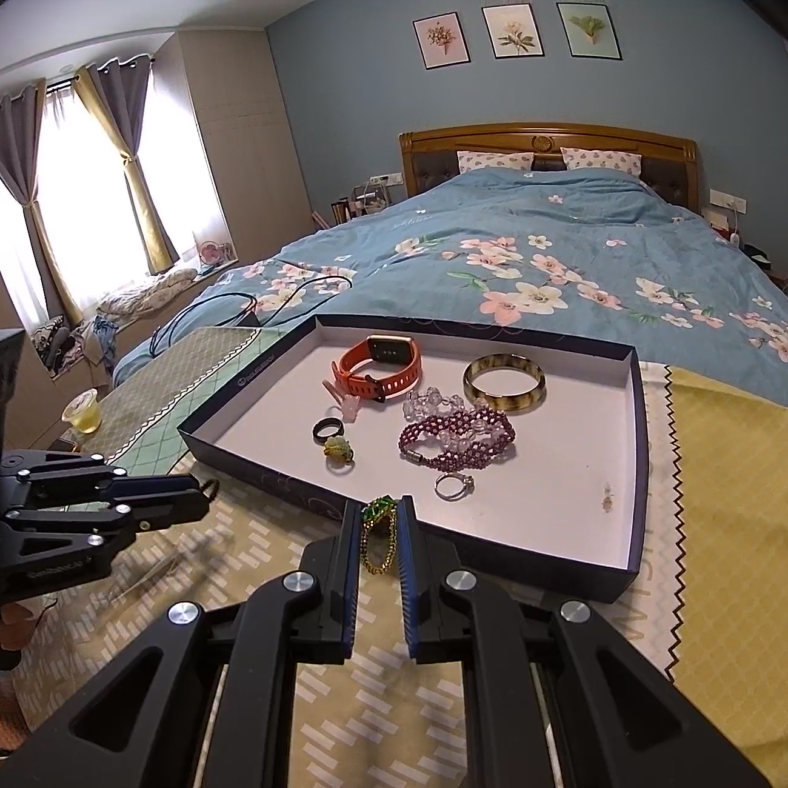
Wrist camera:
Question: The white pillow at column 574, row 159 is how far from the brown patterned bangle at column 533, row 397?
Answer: Approximately 194.5 cm.

